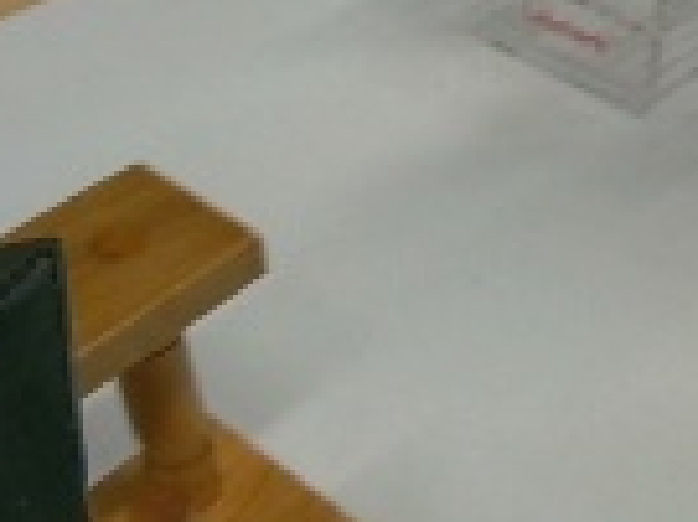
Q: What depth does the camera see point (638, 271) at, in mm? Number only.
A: 313
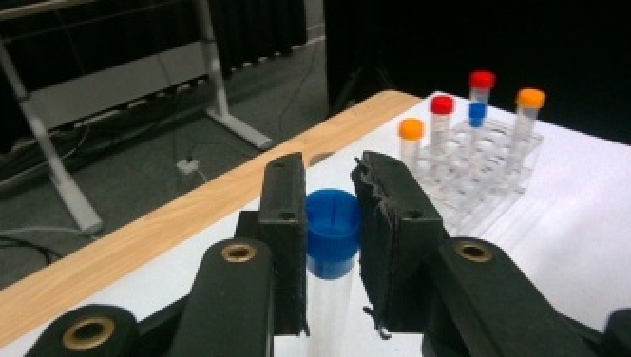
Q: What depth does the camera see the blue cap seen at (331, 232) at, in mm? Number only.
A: 88
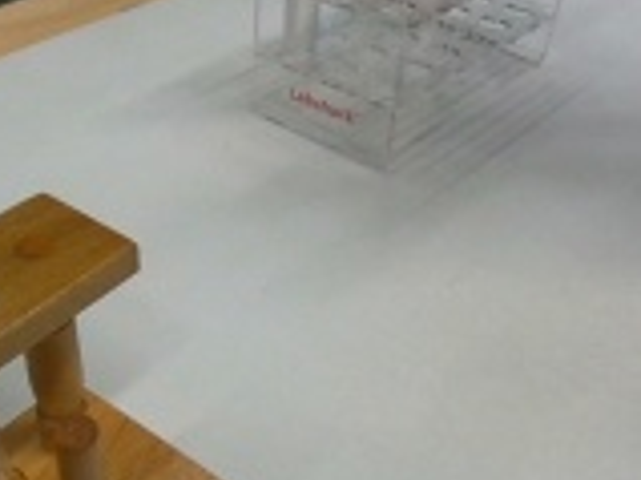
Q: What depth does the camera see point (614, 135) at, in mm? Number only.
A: 446
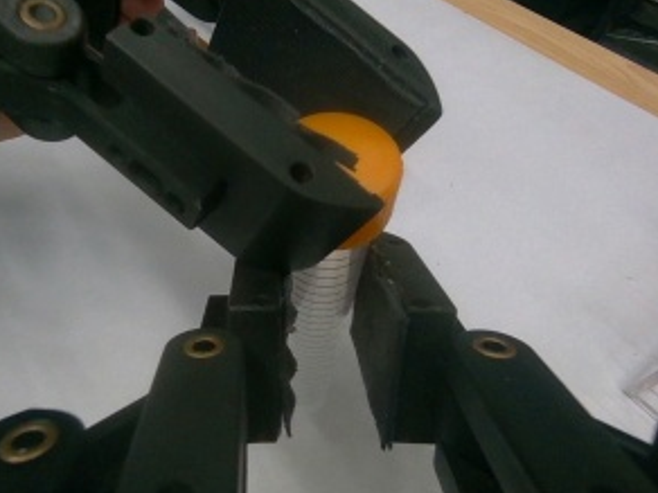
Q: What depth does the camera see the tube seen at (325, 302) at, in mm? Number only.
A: 95
